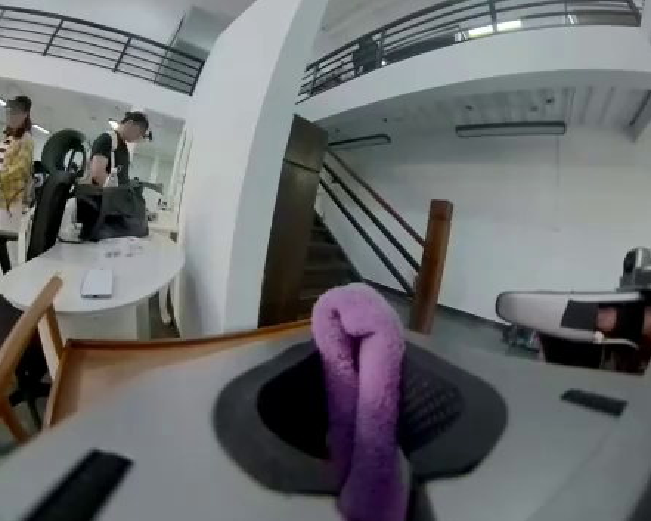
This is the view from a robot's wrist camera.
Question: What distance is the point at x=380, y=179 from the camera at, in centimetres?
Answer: About 326.2 centimetres

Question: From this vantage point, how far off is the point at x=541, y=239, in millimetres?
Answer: About 1790 millimetres

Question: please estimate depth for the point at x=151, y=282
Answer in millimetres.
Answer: About 531 millimetres

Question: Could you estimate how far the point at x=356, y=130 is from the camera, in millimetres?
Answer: About 3127 millimetres

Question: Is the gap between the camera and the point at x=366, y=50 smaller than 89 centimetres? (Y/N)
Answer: N

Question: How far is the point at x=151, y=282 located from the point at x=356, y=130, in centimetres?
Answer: About 348.8 centimetres

